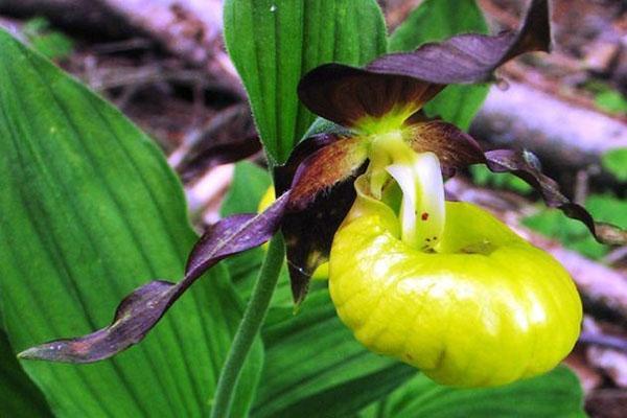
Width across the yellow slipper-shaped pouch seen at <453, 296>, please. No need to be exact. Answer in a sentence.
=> The estimated width of the yellow slipper-shaped pouch seen at <453, 296> is 2 cm.
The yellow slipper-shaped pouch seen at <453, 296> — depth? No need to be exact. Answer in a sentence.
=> The photo places the yellow slipper-shaped pouch seen at <453, 296> at a depth of 16 cm.
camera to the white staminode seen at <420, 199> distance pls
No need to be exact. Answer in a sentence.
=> The depth of the white staminode seen at <420, 199> is 18 cm.
